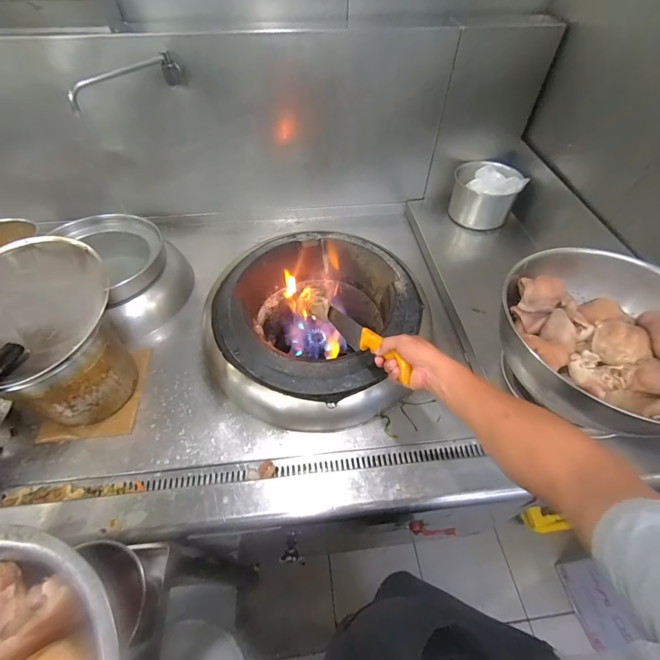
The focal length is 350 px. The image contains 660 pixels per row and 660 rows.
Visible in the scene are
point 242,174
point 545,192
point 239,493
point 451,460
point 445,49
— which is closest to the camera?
point 239,493

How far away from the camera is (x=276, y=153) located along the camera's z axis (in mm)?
1084

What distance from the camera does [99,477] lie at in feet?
2.246

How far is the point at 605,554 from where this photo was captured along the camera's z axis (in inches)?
10.90

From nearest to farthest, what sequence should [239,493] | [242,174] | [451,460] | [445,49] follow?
[239,493]
[451,460]
[445,49]
[242,174]

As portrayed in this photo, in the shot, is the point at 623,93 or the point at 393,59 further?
the point at 393,59

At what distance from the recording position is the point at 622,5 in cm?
74.4

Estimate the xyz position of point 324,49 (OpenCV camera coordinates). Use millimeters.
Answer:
(-14, -734, 927)

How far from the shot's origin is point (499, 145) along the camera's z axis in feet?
3.589

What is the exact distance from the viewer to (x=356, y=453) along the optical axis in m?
0.731

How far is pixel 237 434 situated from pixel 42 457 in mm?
384

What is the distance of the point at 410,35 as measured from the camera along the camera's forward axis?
2.958 ft

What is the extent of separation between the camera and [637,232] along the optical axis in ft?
2.513

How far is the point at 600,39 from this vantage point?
31.71 inches

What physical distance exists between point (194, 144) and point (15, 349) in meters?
0.714

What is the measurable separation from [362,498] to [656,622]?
19.44 inches

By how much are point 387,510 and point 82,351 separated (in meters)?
0.653

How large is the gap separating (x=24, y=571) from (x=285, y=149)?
1086 mm

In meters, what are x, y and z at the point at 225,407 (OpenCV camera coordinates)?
(-0.230, 0.172, 0.780)

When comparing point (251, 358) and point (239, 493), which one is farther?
point (251, 358)

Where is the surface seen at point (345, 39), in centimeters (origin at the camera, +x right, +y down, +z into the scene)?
(4.1, -74.9, 91.5)

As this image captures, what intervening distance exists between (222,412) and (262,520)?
0.841 feet

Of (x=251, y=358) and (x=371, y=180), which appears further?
(x=371, y=180)
